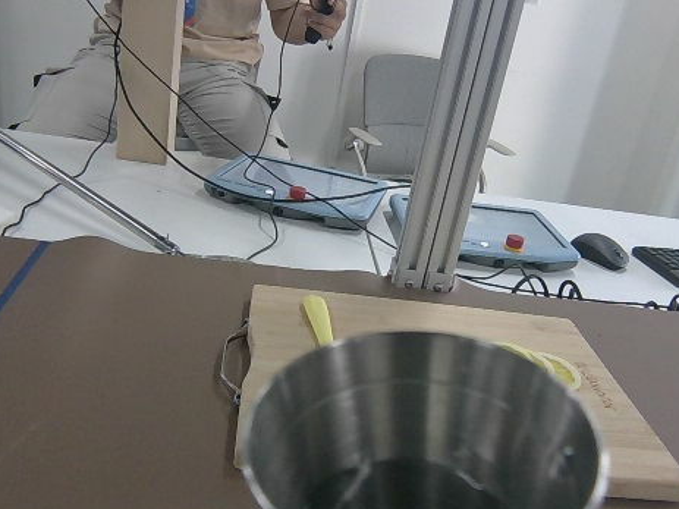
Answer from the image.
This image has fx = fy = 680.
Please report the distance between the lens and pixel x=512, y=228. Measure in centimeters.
122 cm.
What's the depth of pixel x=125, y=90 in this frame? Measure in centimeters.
124 cm.
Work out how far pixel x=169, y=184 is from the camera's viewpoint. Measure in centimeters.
122 cm.
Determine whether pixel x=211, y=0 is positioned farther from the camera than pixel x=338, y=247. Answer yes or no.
Yes.
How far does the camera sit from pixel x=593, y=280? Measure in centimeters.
113 cm.
